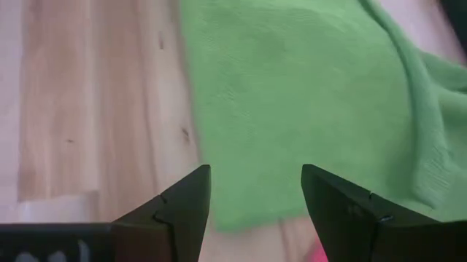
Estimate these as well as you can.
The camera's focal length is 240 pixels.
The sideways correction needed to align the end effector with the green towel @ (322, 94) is 6.0 centimeters right.
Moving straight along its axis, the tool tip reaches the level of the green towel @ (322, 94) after 9.2 centimeters.
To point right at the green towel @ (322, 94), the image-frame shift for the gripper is up.
